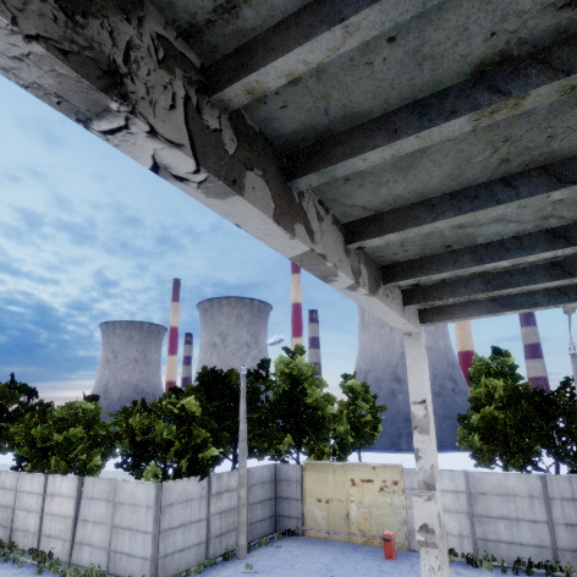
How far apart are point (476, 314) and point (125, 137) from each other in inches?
241

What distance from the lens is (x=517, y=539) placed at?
1537 centimetres

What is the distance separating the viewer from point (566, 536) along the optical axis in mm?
14597

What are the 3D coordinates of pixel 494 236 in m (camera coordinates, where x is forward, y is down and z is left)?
(4.80, -0.61, -2.52)

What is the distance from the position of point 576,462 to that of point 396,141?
21596 millimetres

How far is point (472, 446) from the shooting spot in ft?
80.9

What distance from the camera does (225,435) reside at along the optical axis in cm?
2007

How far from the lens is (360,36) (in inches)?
93.0

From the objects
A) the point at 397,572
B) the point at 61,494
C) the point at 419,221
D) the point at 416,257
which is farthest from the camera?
the point at 61,494

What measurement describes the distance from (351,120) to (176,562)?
1836cm

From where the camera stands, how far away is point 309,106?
10.4ft

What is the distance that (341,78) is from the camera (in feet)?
9.65

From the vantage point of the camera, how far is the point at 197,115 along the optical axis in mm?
2646

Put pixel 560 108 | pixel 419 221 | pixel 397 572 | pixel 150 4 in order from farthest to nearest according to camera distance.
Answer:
pixel 397 572 > pixel 419 221 > pixel 560 108 > pixel 150 4

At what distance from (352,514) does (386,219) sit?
19.6 m

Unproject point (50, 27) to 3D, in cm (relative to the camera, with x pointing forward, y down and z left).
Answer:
(187, -114, 104)

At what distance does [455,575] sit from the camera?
14.5m

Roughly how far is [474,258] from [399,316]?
1.49 metres

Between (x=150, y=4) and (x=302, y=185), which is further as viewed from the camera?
(x=302, y=185)

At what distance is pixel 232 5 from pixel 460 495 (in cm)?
2007

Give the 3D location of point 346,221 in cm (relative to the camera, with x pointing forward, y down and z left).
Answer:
(461, -75, -68)

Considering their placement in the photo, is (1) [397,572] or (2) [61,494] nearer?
(1) [397,572]

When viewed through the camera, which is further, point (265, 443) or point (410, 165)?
point (265, 443)
